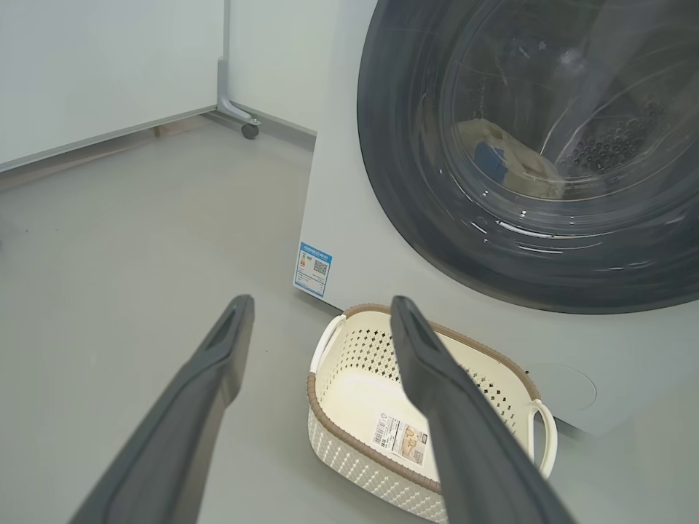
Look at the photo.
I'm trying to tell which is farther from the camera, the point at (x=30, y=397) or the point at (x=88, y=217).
the point at (x=88, y=217)
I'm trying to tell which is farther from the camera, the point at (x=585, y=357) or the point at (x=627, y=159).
the point at (x=585, y=357)
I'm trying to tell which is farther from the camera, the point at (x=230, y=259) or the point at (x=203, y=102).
the point at (x=203, y=102)
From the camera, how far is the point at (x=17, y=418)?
17.8 in
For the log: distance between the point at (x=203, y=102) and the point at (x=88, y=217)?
26.4 in
